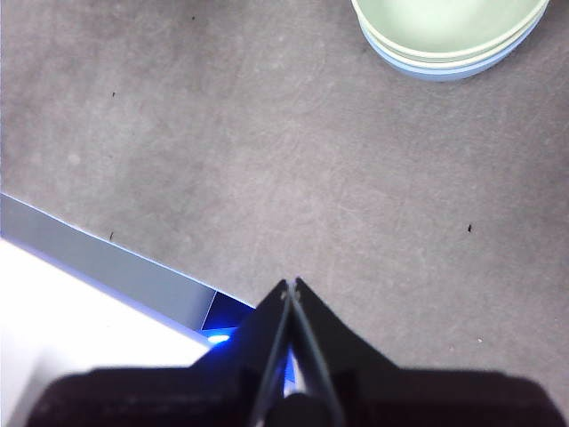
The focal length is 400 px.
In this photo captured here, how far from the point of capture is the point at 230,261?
382 mm

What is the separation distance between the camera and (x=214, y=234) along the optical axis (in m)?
0.39

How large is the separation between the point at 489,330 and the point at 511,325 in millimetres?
16

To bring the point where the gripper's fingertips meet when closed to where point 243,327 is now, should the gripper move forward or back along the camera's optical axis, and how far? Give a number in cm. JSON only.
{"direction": "back", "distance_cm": 3.8}

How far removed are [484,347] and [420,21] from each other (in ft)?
0.90

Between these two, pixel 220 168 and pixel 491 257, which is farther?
pixel 220 168

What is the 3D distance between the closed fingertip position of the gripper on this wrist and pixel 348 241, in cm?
22.3

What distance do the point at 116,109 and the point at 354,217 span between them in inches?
11.49

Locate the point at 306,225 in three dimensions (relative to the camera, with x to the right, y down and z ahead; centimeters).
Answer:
(1.3, 1.2, 36.5)

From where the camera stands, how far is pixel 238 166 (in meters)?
0.39

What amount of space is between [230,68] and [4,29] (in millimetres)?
344

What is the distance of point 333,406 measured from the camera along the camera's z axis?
0.07 metres

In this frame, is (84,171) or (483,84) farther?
(84,171)

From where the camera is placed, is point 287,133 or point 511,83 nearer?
point 511,83

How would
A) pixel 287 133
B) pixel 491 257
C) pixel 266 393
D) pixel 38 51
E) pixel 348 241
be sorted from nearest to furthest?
pixel 266 393 < pixel 491 257 < pixel 348 241 < pixel 287 133 < pixel 38 51

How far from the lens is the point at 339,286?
349 millimetres

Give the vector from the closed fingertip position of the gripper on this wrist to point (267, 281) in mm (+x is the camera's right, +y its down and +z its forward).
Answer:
(-22, 38, 235)

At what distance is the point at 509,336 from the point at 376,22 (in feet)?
0.86

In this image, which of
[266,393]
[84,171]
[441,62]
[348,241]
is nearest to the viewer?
[266,393]

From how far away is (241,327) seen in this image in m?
0.10

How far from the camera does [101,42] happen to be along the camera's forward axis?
46.5cm

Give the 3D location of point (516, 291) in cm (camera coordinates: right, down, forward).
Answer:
(17.1, 6.0, 30.7)

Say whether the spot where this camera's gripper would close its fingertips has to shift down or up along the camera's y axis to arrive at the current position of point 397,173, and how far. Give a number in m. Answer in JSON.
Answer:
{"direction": "up", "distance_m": 0.060}

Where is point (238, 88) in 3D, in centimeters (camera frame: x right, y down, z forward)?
(-5.3, -12.4, 40.3)

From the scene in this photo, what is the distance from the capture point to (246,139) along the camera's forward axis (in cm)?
39.4

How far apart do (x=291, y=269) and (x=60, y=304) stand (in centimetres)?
25.4

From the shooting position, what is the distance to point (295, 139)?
37.8cm
